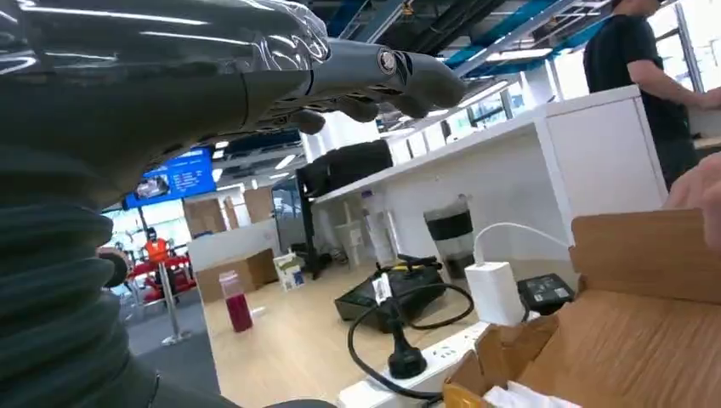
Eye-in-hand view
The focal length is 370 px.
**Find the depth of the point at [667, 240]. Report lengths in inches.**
8.2 in

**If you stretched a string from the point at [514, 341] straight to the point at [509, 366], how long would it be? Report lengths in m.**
0.017 m

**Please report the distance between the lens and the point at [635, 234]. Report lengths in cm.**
22.1 cm

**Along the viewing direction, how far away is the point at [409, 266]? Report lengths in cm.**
65.7 cm

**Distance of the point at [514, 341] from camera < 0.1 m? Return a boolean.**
false

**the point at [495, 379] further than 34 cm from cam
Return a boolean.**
false

